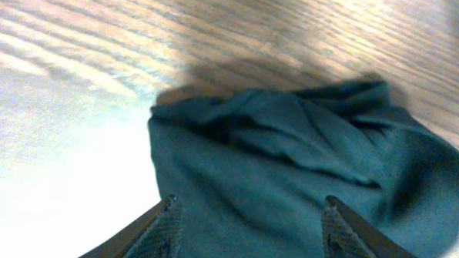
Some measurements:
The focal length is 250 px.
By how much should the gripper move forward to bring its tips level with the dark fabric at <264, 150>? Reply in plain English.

Something like 87 mm.

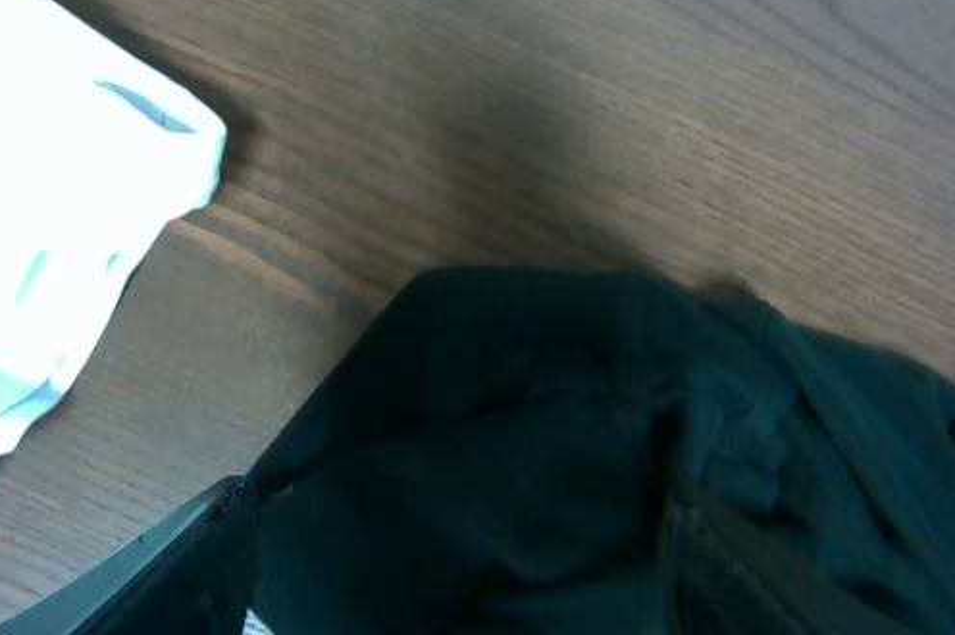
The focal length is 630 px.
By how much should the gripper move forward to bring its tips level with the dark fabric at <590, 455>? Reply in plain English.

Something like 98 mm.

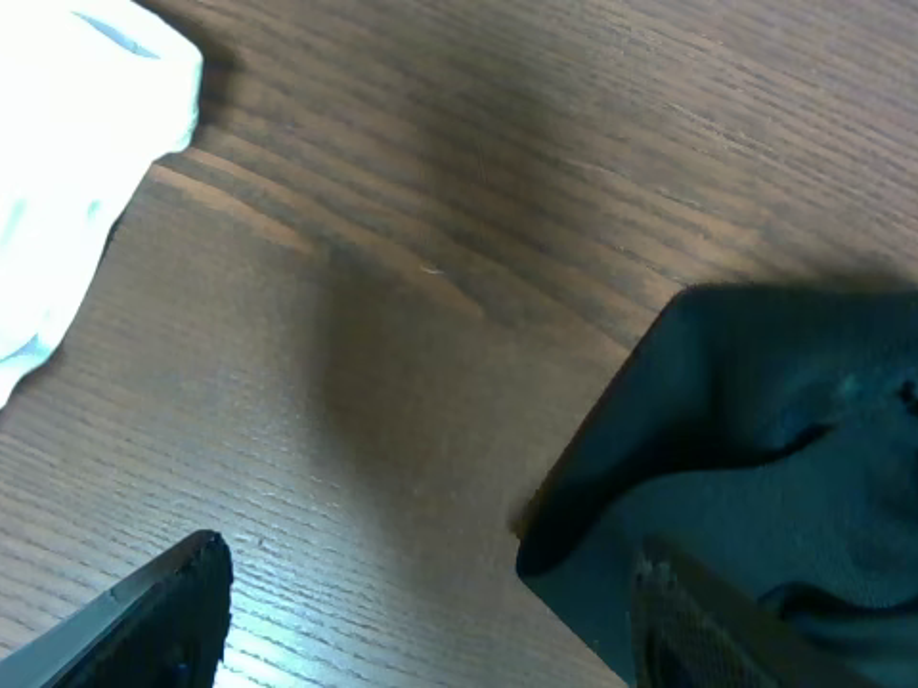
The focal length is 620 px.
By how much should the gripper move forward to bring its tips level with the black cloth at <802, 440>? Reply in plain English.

Something like 109 mm.

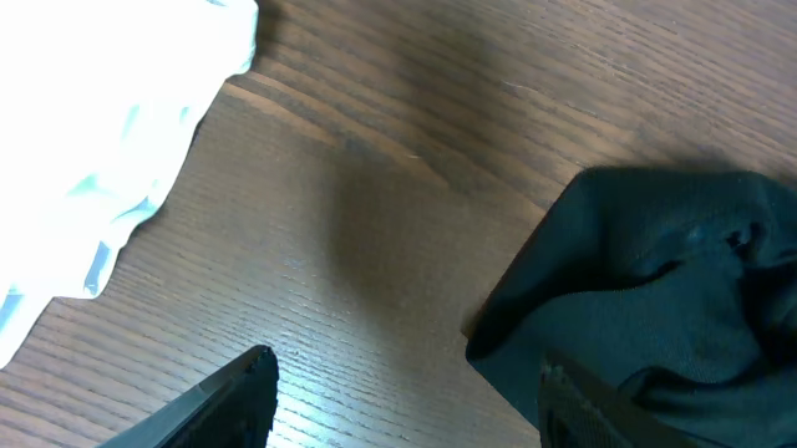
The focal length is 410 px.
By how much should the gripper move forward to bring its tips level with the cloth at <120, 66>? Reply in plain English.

Something like 116 mm.

